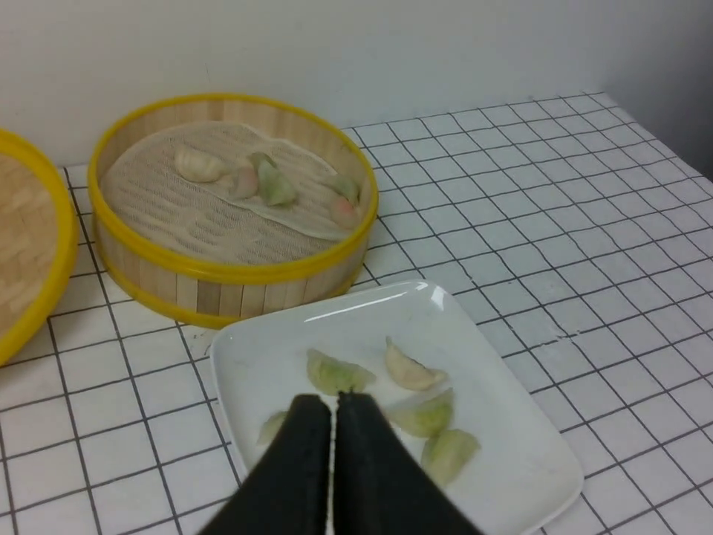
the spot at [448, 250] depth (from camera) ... 68.6 centimeters
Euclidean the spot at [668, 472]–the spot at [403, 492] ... 53.8 centimeters
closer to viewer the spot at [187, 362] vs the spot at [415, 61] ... The spot at [187, 362]
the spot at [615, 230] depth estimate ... 76.7 centimeters
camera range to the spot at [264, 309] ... 54.9 centimeters
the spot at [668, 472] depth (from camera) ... 54.4 centimeters
